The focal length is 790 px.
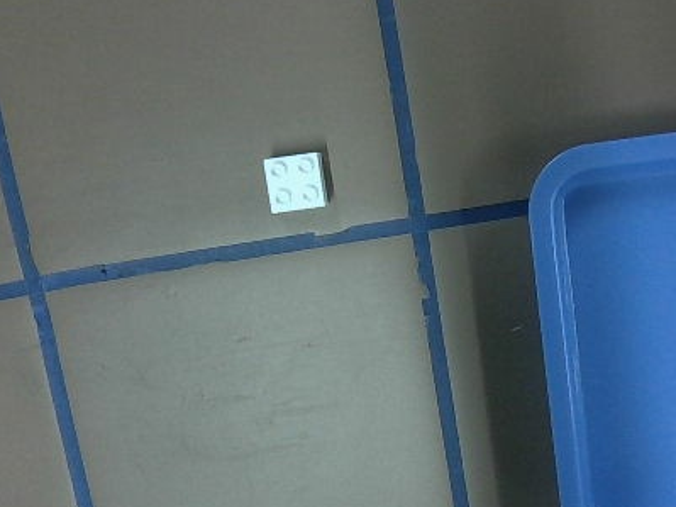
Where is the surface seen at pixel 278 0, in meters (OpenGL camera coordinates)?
(-0.034, 0.148, -0.471)

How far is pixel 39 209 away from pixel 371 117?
210mm

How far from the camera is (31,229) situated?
19.74 inches

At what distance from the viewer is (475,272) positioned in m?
0.480

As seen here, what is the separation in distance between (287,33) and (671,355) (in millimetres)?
306

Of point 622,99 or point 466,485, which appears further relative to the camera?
point 466,485

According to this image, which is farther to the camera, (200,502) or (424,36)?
(200,502)

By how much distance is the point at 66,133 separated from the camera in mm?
492

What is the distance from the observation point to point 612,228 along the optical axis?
46.7cm

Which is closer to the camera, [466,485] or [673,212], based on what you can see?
[673,212]

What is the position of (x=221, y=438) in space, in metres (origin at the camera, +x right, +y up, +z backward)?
(-0.074, -0.118, -0.508)

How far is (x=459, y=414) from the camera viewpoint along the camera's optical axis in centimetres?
49.2

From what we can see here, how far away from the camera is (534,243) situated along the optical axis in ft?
1.455

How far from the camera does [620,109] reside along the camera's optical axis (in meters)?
0.459

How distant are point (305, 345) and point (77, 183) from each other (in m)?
0.170

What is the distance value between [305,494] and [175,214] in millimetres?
196

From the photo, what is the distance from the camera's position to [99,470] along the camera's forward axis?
1.699 feet

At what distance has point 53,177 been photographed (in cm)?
49.6

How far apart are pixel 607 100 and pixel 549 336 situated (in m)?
0.145

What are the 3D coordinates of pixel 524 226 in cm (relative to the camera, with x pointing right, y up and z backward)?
(11.4, 1.7, -47.3)

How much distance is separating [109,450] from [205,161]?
19.5 centimetres
